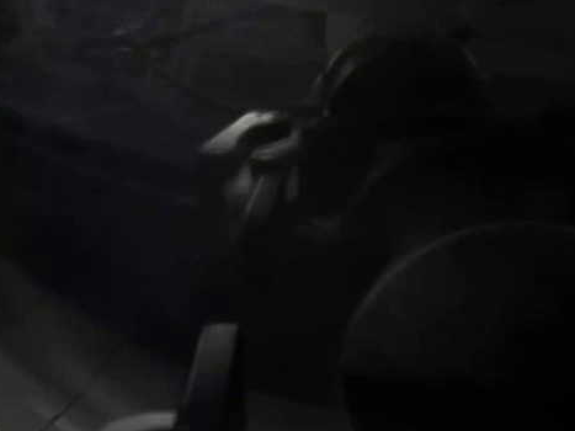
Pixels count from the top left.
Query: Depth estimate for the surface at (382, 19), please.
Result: Roughly 243 millimeters
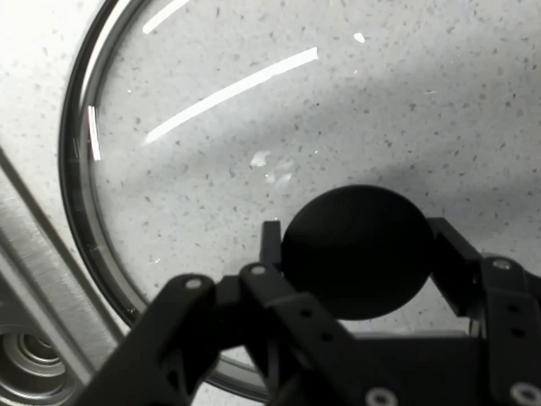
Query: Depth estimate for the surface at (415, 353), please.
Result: Roughly 88 millimeters
